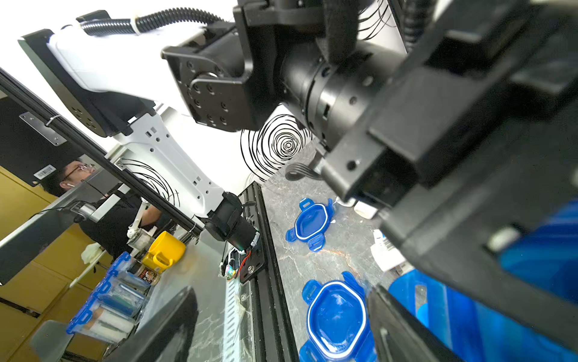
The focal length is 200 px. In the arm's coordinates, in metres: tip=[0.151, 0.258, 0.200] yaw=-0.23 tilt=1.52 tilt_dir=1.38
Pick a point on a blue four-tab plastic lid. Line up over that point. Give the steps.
Blue four-tab plastic lid: pixel (338, 321)
Spot straight below the gripper: below the image
Offset right in the image ≈ -0.056 m
Offset up in the image ≈ 0.082 m
Image right, in the arm's axes = (cos(yaw), sin(yaw)) = (cos(-0.23), sin(-0.23)) = (0.974, -0.228)
Image up, in the arm's axes = (-sin(yaw), cos(yaw)) = (0.228, 0.974)
Move = offset right · image right + offset up · image up = -0.056 · (0.974, -0.228) + 0.082 · (0.228, 0.974) = (-0.036, 0.093) m
New position = tip + move = (0.151, 0.258) + (-0.036, 0.093) = (0.115, 0.351) m
Length of the move = √((-0.036)² + 0.093²) = 0.100 m
Already lined up (within 0.02 m)? 0.100 ≥ 0.02, so no
